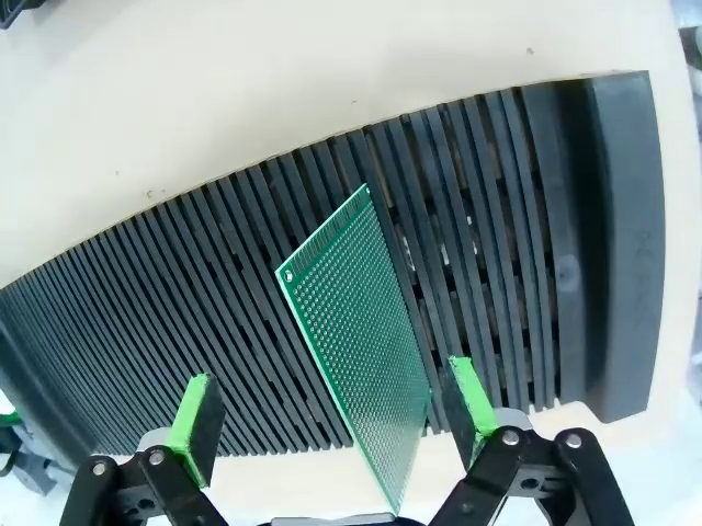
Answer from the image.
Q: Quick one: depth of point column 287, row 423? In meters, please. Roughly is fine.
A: 0.23 meters
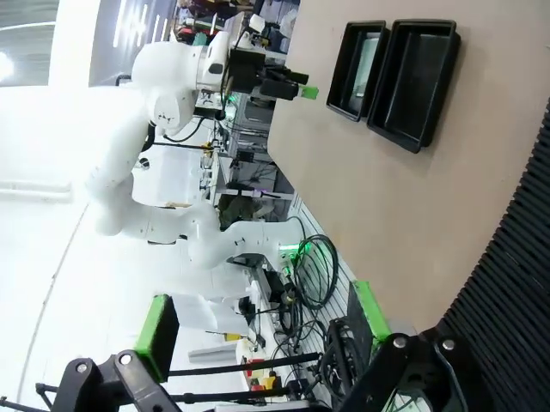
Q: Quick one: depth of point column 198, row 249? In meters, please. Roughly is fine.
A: 0.93 meters
